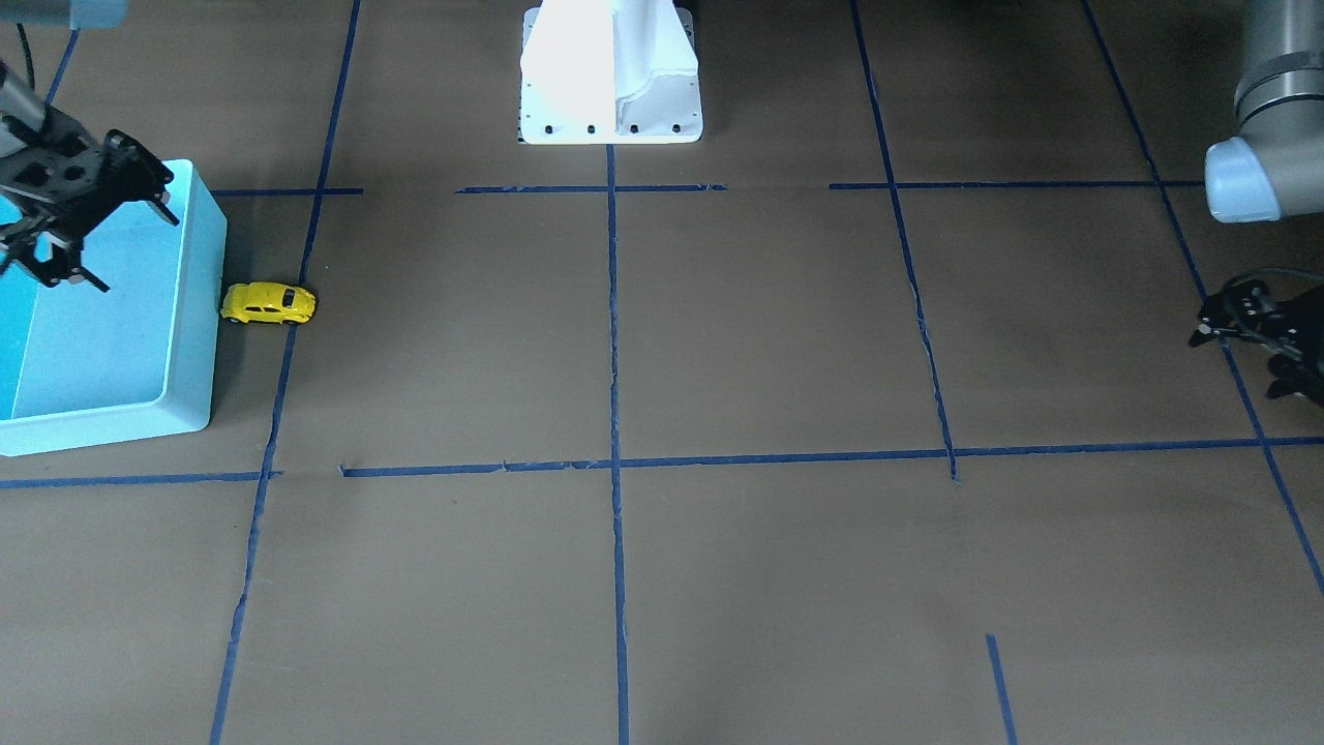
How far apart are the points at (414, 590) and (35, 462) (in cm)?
46.1
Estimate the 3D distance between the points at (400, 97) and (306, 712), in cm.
82.0
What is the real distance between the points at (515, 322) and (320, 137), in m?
0.418
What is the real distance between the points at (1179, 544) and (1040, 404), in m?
0.213
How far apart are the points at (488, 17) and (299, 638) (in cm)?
92.7
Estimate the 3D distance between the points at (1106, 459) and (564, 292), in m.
0.698
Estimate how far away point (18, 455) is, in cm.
80.1
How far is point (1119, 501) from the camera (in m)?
0.845
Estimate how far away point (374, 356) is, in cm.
87.7
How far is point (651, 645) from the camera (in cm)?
75.3
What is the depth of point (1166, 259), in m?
0.985
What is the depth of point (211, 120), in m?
1.015
